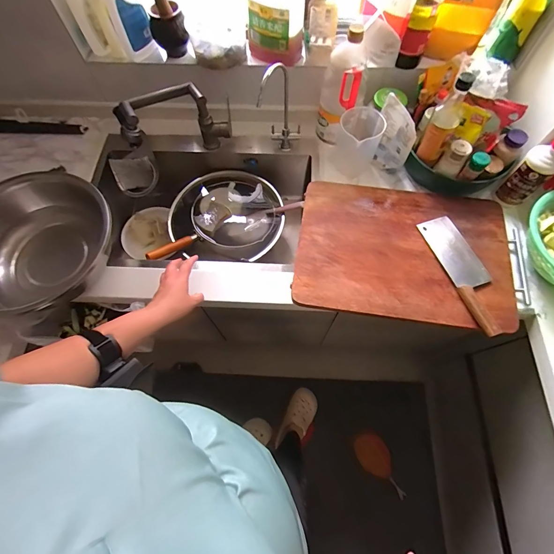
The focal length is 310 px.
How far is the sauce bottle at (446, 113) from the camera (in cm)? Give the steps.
Edge pixels: (472, 72), (420, 160)
True span ≈ 22.9 cm
Apparent span = sqrt((472 - 420)^2 + (160 - 72)^2) = 102 px
Distance = focal length * true span / apparent span = 310 * 22.9 / 102 = 69.6 cm
